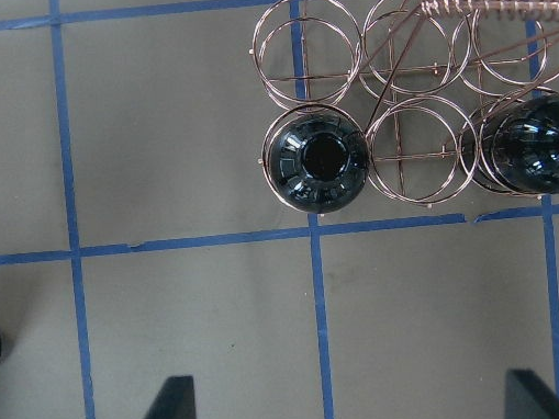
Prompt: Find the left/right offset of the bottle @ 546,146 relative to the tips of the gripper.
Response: right: 14.8 centimeters

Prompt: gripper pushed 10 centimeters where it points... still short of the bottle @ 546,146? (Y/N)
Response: Y

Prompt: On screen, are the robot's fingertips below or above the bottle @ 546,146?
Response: below

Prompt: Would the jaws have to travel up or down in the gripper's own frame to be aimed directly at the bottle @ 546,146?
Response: up

